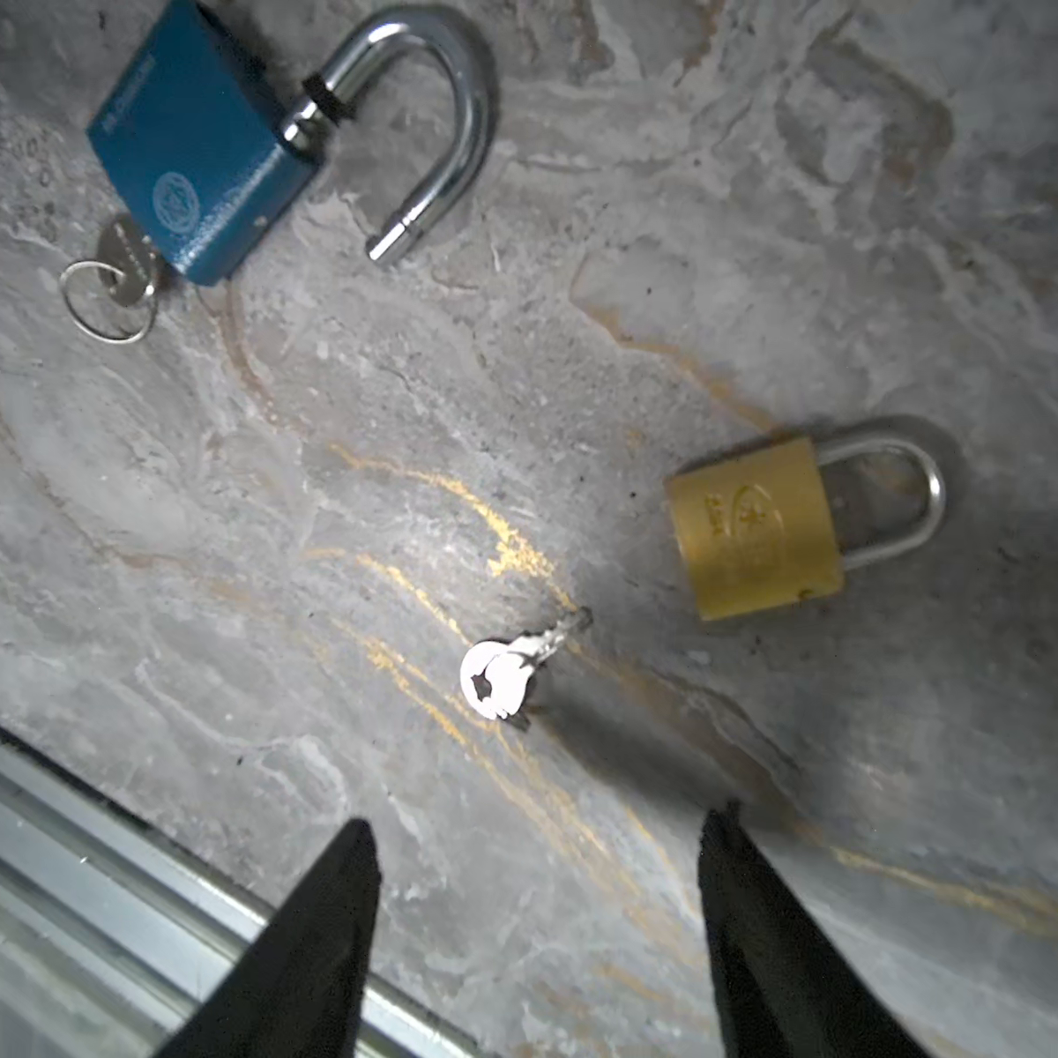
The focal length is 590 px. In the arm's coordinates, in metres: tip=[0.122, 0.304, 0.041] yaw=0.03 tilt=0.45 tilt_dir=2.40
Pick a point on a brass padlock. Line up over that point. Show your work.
Brass padlock: at (754, 519)
Going straight down, the gripper lands at: (583, 744)
Offset right in the image ≈ 0.031 m
Offset up in the image ≈ 0.048 m
Image right, in the arm's axes = (cos(yaw), sin(yaw)) = (cos(0.03), sin(0.03)) = (1.000, 0.030)
Image up, in the arm's axes = (-sin(yaw), cos(yaw)) = (-0.030, 1.000)
Move = offset right × image right + offset up × image up = 0.031 × (1.000, 0.030) + 0.048 × (-0.030, 1.000) = (0.030, 0.049) m
Target = tip + move = (0.122, 0.304) + (0.030, 0.049) = (0.152, 0.353) m
Distance to move = √(0.030² + 0.049²) = 0.057 m
Lined up before the move (within 0.02 m)? 0.057 ≥ 0.02, so no
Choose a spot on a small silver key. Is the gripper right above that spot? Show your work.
Small silver key: at (501, 663)
Going straight down, the gripper lands at: (583, 744)
Offset right in the image ≈ -0.018 m
Offset up in the image ≈ 0.015 m
Image right, in the arm's axes = (cos(yaw), sin(yaw)) = (cos(0.03), sin(0.03)) = (1.000, 0.030)
Image up, in the arm's axes = (-sin(yaw), cos(yaw)) = (-0.030, 1.000)
Move = offset right × image right + offset up × image up = -0.018 × (1.000, 0.030) + 0.015 × (-0.030, 1.000) = (-0.018, 0.014) m
Target = tip + move = (0.122, 0.304) + (-0.018, 0.014) = (0.104, 0.318) m
Distance to move = √((-0.018)² + 0.014²) = 0.023 m
Lined up (within 0.02 m)? 0.023 ≥ 0.02, so no
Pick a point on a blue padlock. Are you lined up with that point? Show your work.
Blue padlock: at (212, 156)
Going straight down, the gripper lands at: (583, 744)
Offset right in the image ≈ -0.070 m
Offset up in the image ≈ 0.110 m
Image right, in the arm's axes = (cos(yaw), sin(yaw)) = (cos(0.03), sin(0.03)) = (1.000, 0.030)
Image up, in the arm's axes = (-sin(yaw), cos(yaw)) = (-0.030, 1.000)
Move = offset right × image right + offset up × image up = -0.070 × (1.000, 0.030) + 0.110 × (-0.030, 1.000) = (-0.073, 0.108) m
Target = tip + move = (0.122, 0.304) + (-0.073, 0.108) = (0.049, 0.412) m
Distance to move = √((-0.073)² + 0.108²) = 0.130 m
Lined up (within 0.02 m)? 0.130 ≥ 0.02, so no
